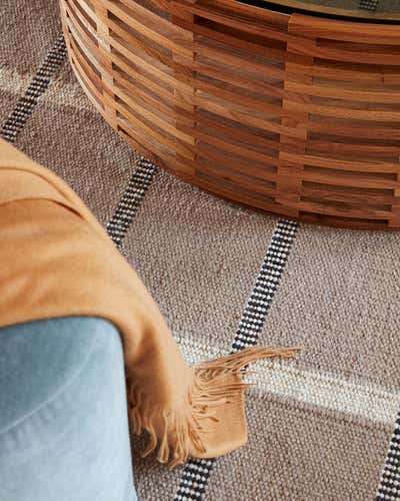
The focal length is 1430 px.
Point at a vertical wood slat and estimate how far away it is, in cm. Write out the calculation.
Location: (288, 143)
Edges: (288, 215), (292, 43)
Span in pixels = √((292 - 288)² + (215 - 43)²) = 172 px
Real span ≈ 30.0 cm
Depth = focal length × real span / span in pixels = 1430 × 30.0 / 172 = 249.4 cm
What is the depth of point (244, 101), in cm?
240.1
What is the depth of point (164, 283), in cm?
250.2
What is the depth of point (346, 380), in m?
2.37
